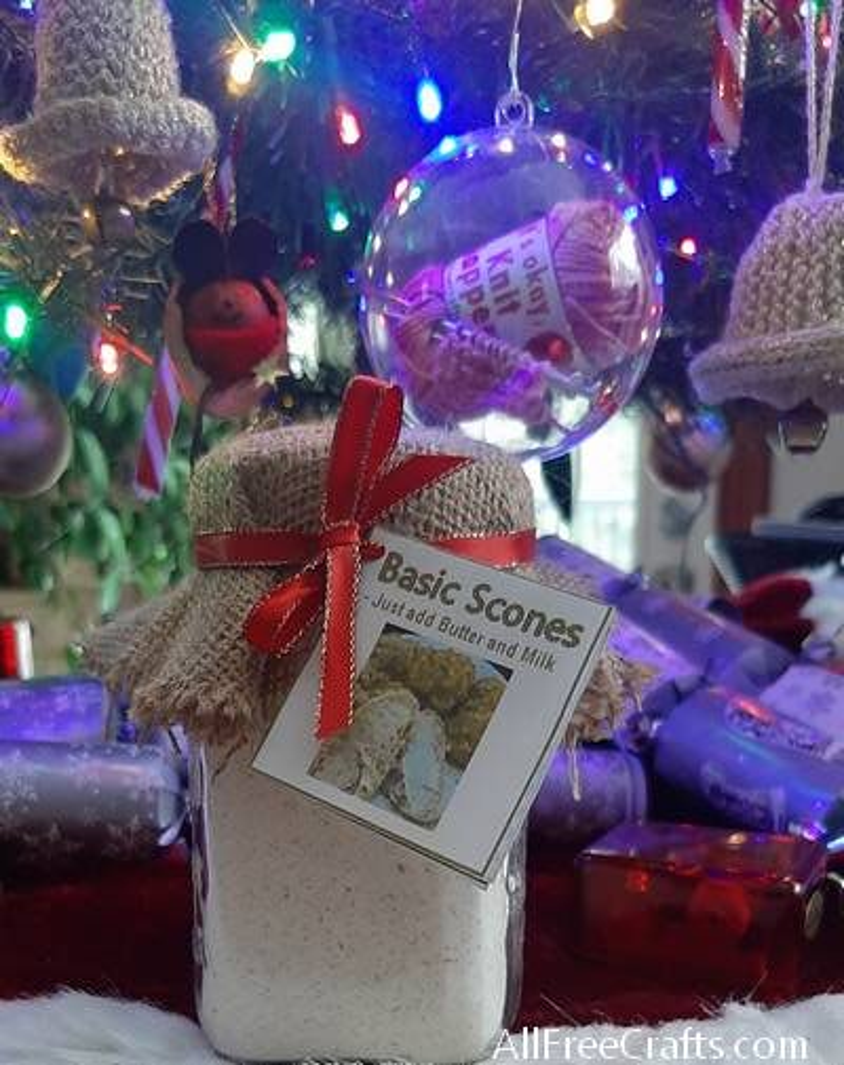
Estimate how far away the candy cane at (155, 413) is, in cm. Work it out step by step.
Edges: (170, 356), (140, 496)
True size ≈ 11.2 cm
Apparent size = √((170 - 140)² + (496 - 356)²) = 143 px
Focal length ≈ 1160 px
Depth = focal length × true size / apparent size = 1160 × 11.2 / 143 = 90.9 cm
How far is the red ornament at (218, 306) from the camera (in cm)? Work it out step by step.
Edges: (239, 221), (239, 418)
True size ≈ 13.8 cm
Apparent size = 418 - 221 = 197 px
Depth = focal length × true size / apparent size = 1160 × 13.8 / 197 = 81.3 cm
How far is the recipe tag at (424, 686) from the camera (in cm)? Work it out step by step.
Edges: (527, 573), (394, 840)
True size ≈ 10.8 cm
Apparent size = √((527 - 394)² + (840 - 573)²) = 298 px
Depth = focal length × true size / apparent size = 1160 × 10.8 / 298 = 42.0 cm
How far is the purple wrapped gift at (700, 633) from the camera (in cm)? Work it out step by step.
Edges: (605, 587), (773, 682)
True size ≈ 15.0 cm
Apparent size = √((773 - 605)² + (682 - 587)²) = 193 px
Depth = focal length × true size / apparent size = 1160 × 15.0 / 193 = 90.2 cm
